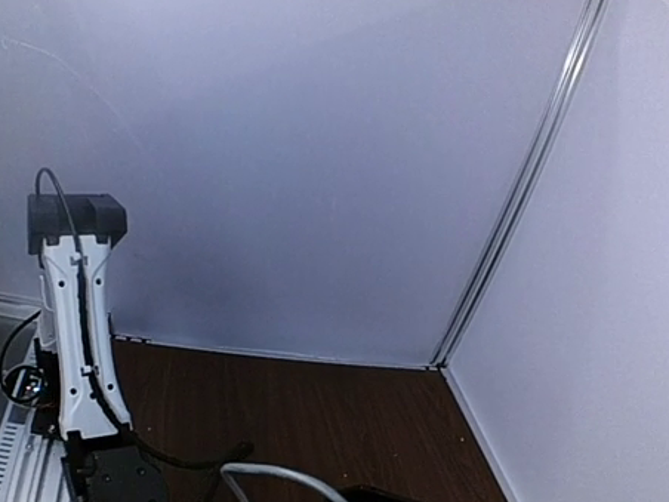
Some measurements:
Input: Please tell me the depth of pixel <353, 311> as seen from the camera.
A. 100.8 centimeters
B. 144.9 centimeters
Output: A. 100.8 centimeters
Input: For this photo, is pixel <249, 156> or pixel <487, 373> closer to the camera?
A. pixel <487, 373>
B. pixel <249, 156>
Output: B. pixel <249, 156>
Input: Order pixel <357, 424> and pixel <105, 48> by distance to the camera: which is closest?
A. pixel <105, 48>
B. pixel <357, 424>
Output: A. pixel <105, 48>
Input: How far does the camera sit from pixel <373, 319>?
A. 55.4 centimeters
B. 102.9 centimeters
Output: B. 102.9 centimeters
